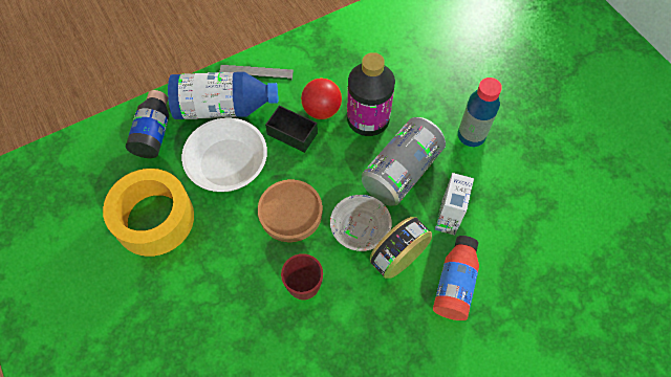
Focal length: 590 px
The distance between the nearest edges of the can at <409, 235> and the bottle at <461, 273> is 2.8 cm.
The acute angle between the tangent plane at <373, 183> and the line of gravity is 1 degree.
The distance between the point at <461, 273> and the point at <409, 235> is 8.8 cm.
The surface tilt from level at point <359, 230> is 0 degrees.
